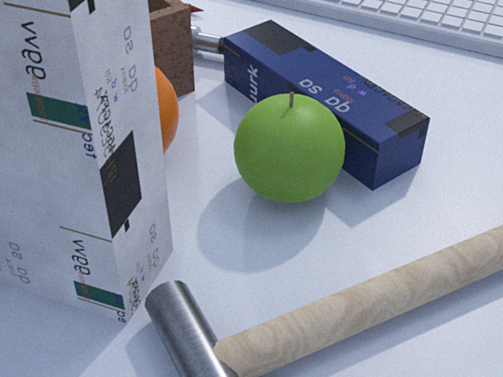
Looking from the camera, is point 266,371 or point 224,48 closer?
point 266,371

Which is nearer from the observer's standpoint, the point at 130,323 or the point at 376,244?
the point at 130,323

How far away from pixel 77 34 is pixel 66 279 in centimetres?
16.3

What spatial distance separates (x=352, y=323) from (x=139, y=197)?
13.3 cm

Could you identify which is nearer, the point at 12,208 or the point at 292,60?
the point at 12,208

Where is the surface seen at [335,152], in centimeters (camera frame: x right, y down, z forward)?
(5.3, -2.3, 44.3)

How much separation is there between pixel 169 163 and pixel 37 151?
0.18m

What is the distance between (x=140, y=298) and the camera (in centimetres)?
40.8

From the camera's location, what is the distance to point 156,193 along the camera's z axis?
0.39m

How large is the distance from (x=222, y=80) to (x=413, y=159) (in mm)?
181

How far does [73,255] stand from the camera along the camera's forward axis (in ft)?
1.23

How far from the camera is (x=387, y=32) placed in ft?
2.13

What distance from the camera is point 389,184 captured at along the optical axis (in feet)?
1.61

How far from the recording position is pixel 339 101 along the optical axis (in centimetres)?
49.2

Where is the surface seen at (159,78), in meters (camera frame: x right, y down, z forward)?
(-0.062, -0.073, 0.468)

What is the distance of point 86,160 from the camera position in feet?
1.05

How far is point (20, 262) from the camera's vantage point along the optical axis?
0.40 metres
